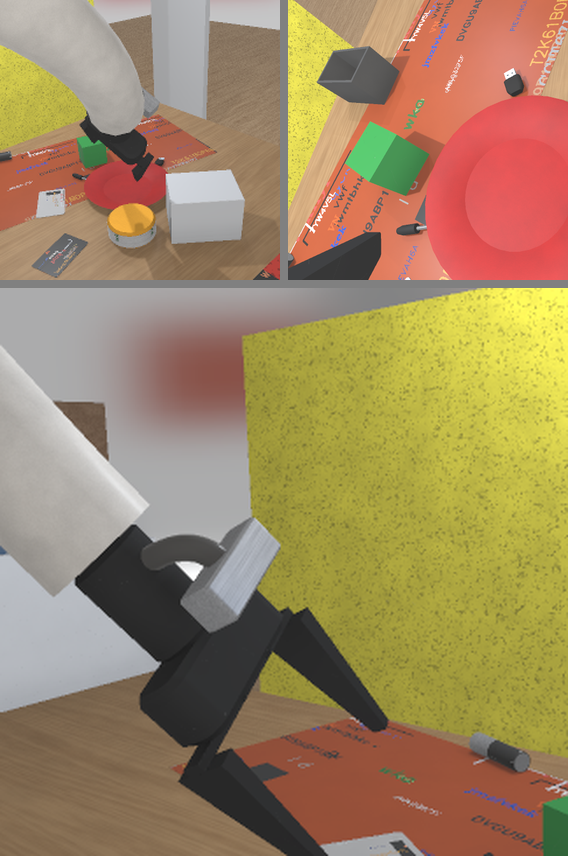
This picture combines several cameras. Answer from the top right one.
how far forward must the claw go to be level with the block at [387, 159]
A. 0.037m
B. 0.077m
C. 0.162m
C. 0.162m
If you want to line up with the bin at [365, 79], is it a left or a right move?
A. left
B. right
A. left
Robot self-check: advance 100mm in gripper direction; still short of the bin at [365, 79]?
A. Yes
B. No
A. Yes
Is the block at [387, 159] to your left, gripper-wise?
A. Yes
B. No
A. Yes
